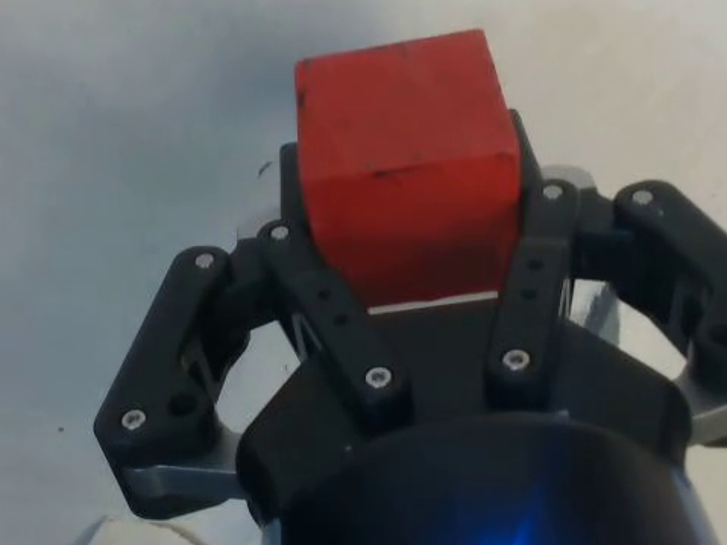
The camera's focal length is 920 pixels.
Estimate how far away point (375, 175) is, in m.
0.17
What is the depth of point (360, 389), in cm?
13.5
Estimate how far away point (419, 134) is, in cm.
17.4
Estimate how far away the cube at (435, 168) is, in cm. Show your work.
Actual span ≈ 4.1 cm
Endpoints: (301, 191), (521, 154)
Span in the image = √((521 − 301)² + (191 − 154)²) = 223 px
Depth = focal length × actual span ÷ span in the image = 920 × 4.1 ÷ 223 = 16.9 cm
